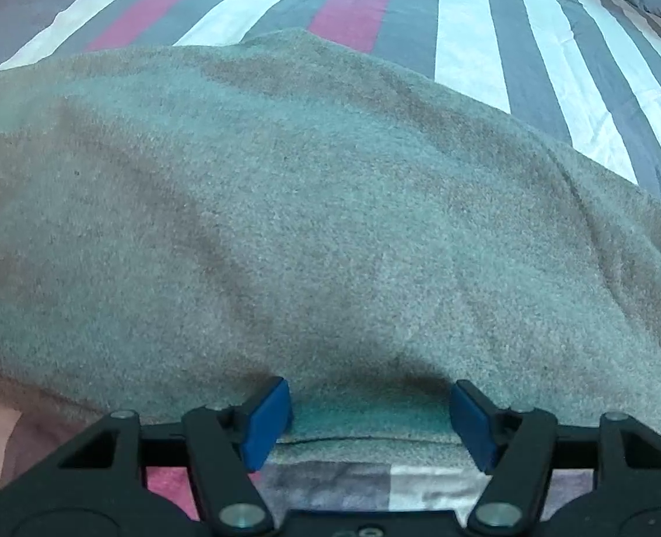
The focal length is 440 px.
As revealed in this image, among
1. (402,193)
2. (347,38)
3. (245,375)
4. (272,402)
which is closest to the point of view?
(272,402)

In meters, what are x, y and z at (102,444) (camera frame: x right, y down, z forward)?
(-0.052, 0.038, 0.082)

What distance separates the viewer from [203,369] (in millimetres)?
140

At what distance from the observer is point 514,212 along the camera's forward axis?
0.179 m

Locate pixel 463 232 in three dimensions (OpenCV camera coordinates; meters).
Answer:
(0.053, -0.014, 0.168)

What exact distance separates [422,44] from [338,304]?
0.795ft

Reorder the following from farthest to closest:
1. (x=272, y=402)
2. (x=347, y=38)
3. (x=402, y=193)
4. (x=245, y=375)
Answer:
(x=347, y=38) → (x=402, y=193) → (x=245, y=375) → (x=272, y=402)

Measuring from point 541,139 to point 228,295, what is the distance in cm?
17.4

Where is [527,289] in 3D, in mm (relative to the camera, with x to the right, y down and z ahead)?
(76, 8, 157)

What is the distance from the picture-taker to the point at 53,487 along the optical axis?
0.059 metres

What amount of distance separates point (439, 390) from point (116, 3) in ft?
1.454

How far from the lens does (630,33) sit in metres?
0.406

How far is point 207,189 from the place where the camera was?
0.561 ft

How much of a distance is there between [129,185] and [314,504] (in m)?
0.145

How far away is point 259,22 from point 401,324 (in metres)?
0.276

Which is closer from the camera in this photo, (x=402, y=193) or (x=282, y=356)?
(x=282, y=356)

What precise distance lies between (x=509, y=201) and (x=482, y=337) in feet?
0.232

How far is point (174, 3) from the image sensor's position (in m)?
0.328

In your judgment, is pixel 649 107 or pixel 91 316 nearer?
pixel 91 316

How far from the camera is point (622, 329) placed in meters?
0.152

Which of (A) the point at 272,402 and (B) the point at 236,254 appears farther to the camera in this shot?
(B) the point at 236,254

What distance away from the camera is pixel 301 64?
23.0cm

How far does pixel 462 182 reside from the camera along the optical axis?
183mm
